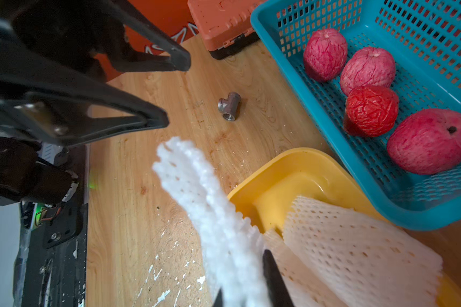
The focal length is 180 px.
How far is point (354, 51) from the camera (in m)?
0.35
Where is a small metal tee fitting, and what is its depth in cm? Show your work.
Pixel: (230, 105)
Endpoints: (218, 102), (237, 108)
Span in the image = √((237 - 218)² + (108 - 102)²) = 20 px
Actual span ≈ 3.9 cm
Distance = focal length × actual span / span in the image = 180 × 3.9 / 20 = 35.1 cm
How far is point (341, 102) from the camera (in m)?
0.32
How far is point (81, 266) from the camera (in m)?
0.30
